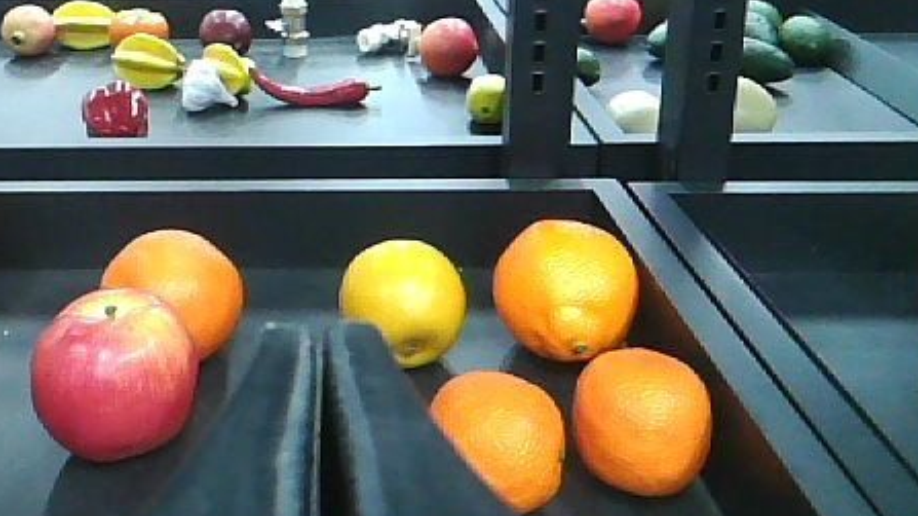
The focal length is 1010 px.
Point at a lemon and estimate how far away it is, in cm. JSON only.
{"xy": [401, 284], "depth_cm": 65.8}
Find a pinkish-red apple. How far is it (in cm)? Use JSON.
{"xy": [113, 371], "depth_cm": 55.9}
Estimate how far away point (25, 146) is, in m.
0.919
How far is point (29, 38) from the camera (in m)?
1.486
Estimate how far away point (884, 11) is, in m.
1.561
